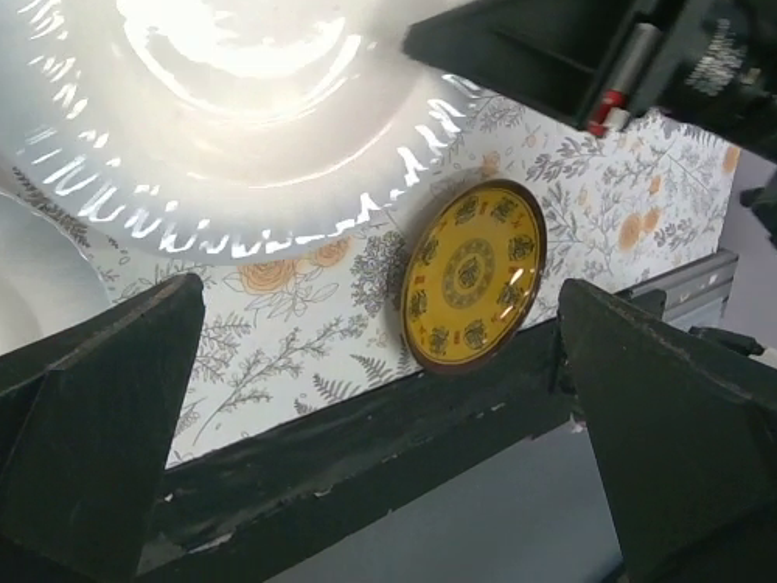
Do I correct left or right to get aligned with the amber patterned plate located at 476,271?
right
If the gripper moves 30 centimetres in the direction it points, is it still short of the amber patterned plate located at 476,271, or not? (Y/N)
N
